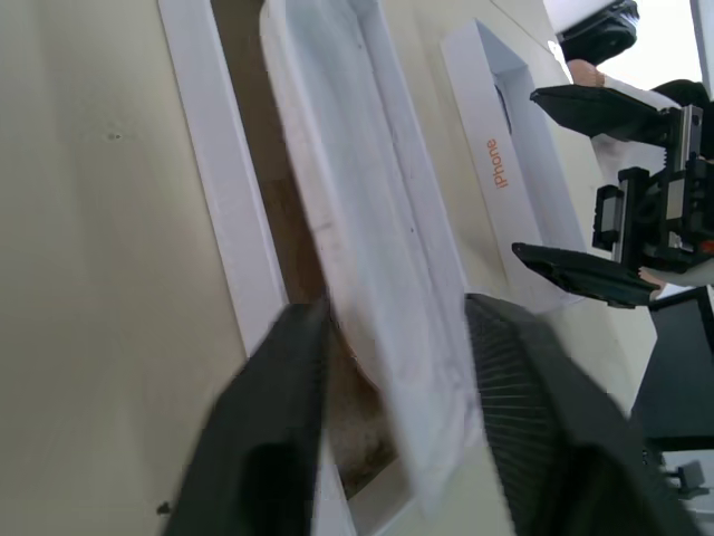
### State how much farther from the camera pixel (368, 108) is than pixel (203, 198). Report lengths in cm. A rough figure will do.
Something like 6 centimeters.

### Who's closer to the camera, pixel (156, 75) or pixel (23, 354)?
The nearer one is pixel (23, 354).

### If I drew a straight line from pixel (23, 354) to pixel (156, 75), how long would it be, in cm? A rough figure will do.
Roughly 8 centimeters.

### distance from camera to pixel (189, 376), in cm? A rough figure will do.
The camera is 11 centimeters from pixel (189, 376).

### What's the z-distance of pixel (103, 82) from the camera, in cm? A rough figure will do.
I'd estimate 11 centimeters.

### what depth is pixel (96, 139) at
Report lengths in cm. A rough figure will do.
About 11 centimeters.

